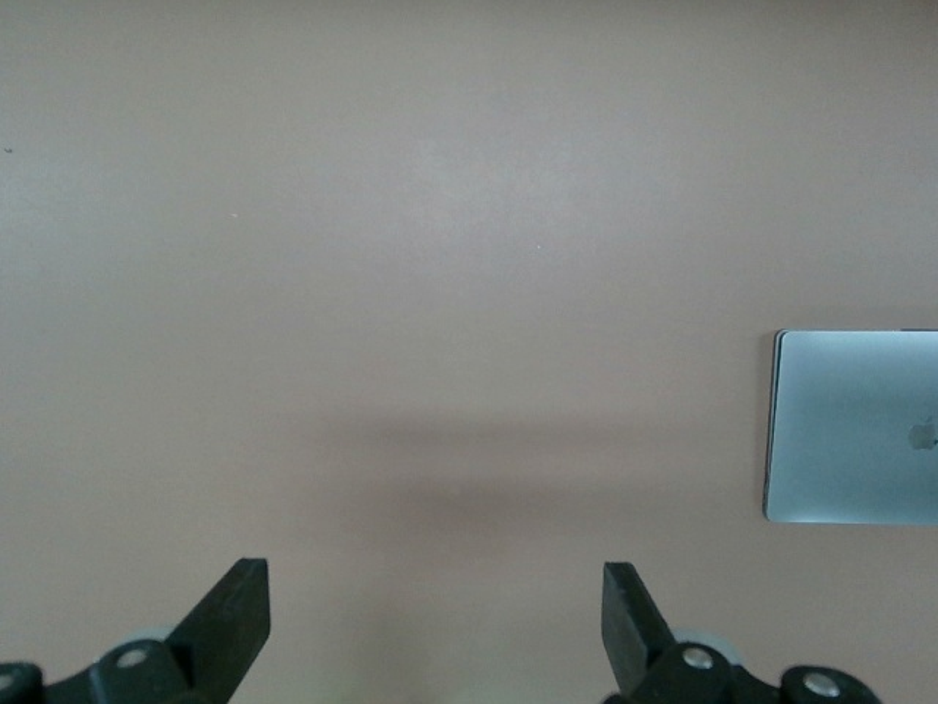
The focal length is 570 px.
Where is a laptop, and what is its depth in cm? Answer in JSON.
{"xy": [852, 458], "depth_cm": 60.0}
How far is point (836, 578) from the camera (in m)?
0.62
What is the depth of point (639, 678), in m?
0.12
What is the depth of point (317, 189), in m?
0.60
